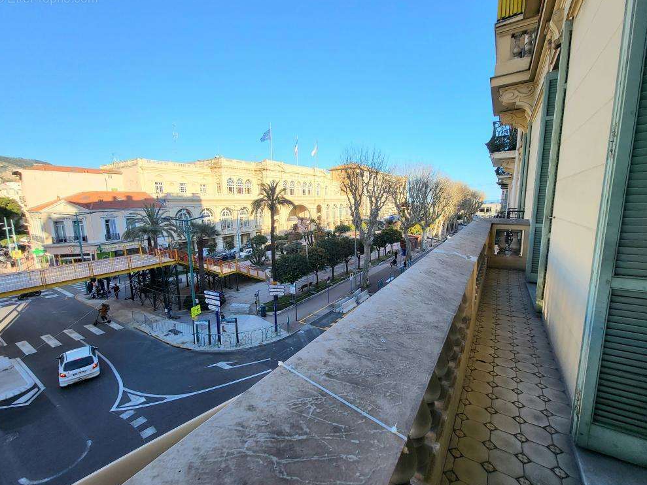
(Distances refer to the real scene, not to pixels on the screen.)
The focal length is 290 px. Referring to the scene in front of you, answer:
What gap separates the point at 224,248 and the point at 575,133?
39804mm

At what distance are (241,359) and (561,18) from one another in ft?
48.4

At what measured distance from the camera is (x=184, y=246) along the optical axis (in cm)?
3593

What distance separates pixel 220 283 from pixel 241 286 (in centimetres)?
193

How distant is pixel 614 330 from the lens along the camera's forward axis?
2.26 meters

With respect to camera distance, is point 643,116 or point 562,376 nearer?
point 643,116

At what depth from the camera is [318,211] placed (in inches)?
2202

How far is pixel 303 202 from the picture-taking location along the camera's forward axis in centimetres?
5232

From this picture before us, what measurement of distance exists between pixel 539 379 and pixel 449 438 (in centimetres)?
192

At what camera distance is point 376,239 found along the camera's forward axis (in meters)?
32.1

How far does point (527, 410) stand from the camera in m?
3.02

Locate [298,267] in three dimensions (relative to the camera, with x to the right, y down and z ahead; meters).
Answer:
(-1.81, 1.85, 21.25)

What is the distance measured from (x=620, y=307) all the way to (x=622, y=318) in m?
0.09

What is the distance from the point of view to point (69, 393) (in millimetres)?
10711

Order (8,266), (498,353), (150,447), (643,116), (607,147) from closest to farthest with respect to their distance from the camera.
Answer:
(150,447)
(643,116)
(607,147)
(498,353)
(8,266)

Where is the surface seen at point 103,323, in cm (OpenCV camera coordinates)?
(-1298, 477, 1740)

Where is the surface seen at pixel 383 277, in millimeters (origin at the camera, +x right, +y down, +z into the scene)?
(5324, 3062, 24982)

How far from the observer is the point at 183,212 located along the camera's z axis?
3620 cm

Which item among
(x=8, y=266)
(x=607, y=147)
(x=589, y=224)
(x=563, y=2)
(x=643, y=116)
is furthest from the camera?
(x=8, y=266)

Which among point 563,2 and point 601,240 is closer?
point 601,240

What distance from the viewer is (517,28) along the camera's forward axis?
9.70 metres

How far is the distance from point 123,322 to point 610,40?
21951mm

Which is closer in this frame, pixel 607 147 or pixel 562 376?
pixel 607 147
